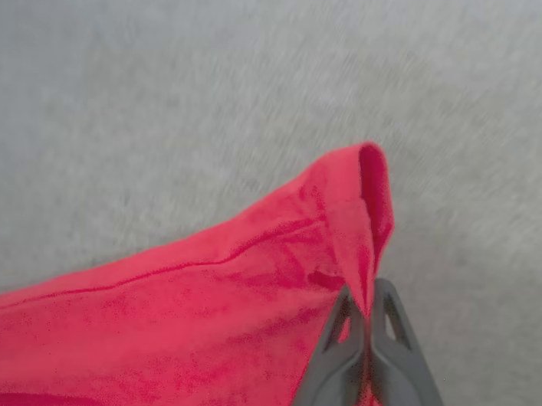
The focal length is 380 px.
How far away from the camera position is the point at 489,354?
0.121 m

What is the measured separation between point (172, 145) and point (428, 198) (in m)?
0.106

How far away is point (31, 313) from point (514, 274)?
0.179m

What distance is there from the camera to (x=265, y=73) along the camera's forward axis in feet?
0.571

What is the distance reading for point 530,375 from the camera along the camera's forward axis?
0.116m

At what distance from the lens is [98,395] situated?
13.9 centimetres

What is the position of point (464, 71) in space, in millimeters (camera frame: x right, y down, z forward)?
(86, -60, 159)

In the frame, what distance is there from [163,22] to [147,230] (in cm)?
10.0

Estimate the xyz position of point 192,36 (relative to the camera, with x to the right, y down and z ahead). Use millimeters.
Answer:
(-35, -76, 188)

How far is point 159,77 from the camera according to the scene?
0.597ft

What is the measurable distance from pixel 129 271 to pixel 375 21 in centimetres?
15.0

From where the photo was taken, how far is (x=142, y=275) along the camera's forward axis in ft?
0.476

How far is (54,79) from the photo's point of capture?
19.2 cm

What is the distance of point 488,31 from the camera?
164mm

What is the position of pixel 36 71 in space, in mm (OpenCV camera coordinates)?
(-103, -59, 195)

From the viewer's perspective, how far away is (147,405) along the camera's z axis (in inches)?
5.31

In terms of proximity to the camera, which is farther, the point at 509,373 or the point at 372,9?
the point at 372,9

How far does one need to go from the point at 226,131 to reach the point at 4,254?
99 millimetres

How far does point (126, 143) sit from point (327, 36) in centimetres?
9.9
